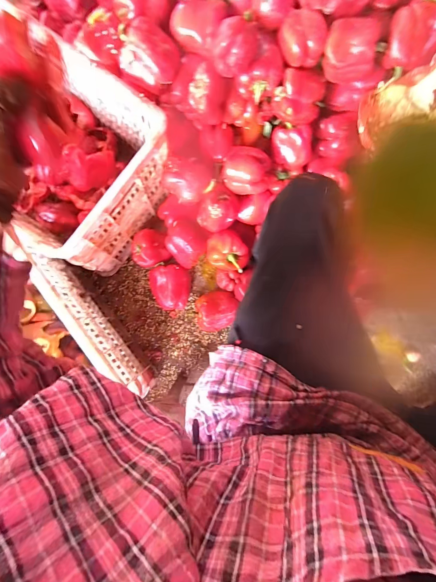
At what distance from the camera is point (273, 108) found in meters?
0.647

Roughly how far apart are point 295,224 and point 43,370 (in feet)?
1.130

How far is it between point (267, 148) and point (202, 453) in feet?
2.186

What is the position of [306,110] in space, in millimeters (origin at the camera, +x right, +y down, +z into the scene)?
(180, -367, 591)

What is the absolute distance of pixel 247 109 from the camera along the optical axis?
0.641 meters

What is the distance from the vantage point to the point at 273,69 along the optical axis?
55.5cm

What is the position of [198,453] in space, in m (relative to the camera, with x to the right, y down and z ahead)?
(-0.019, 0.160, 0.287)

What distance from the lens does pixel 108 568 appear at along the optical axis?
0.474 ft

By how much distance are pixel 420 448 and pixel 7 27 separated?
0.590 meters

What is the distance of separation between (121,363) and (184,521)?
1.708 ft

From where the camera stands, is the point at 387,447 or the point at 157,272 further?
the point at 157,272

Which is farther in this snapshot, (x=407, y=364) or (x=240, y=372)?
(x=407, y=364)

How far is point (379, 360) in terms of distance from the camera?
0.917 m

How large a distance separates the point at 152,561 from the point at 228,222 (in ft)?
2.103

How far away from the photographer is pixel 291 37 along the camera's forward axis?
0.533 metres

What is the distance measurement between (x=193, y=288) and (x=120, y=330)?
23.1cm

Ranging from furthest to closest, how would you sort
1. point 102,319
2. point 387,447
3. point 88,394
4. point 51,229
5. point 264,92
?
point 51,229 → point 102,319 → point 264,92 → point 387,447 → point 88,394

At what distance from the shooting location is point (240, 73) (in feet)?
1.831

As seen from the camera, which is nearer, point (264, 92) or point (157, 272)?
point (264, 92)

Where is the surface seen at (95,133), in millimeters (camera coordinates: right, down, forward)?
(-331, -427, 788)

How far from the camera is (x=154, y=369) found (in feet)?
2.708

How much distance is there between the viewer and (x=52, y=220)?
786mm

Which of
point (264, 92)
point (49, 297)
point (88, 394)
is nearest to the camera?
point (88, 394)
